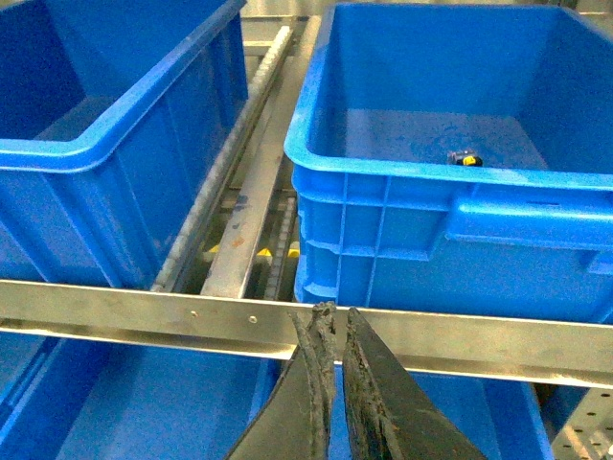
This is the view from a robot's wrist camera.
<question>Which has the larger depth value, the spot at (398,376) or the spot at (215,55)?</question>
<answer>Farther: the spot at (215,55)</answer>
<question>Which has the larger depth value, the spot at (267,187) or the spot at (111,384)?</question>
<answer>Farther: the spot at (111,384)</answer>
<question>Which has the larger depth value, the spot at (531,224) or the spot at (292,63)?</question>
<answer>Farther: the spot at (292,63)</answer>
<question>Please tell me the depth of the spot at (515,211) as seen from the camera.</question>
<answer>It's about 23.3 cm away.</answer>
